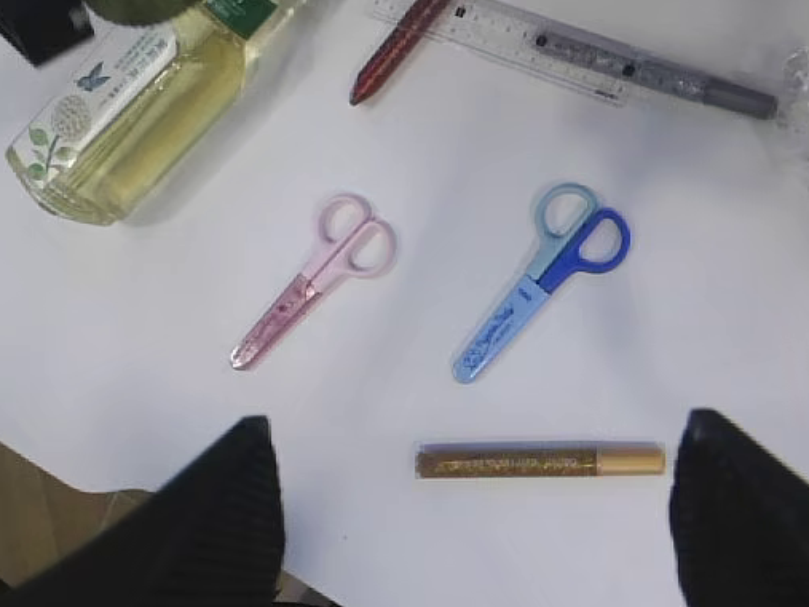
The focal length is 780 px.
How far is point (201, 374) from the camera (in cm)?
47.8
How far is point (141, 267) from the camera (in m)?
0.498
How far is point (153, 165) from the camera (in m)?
0.476
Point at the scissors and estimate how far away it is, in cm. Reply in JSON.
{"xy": [559, 259], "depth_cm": 41.5}
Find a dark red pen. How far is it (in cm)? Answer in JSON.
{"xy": [431, 3], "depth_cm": 44.2}
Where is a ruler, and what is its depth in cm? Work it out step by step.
Position in the image: (588, 61)
Opposite edges: (562, 83), (580, 29)
Size in the image = √((580 - 562)² + (83 - 29)²) = 57 px
Physical size ≈ 3.0 cm
Depth = focal length · physical size / size in the image = 780 · 3.0 / 57 = 41.1 cm
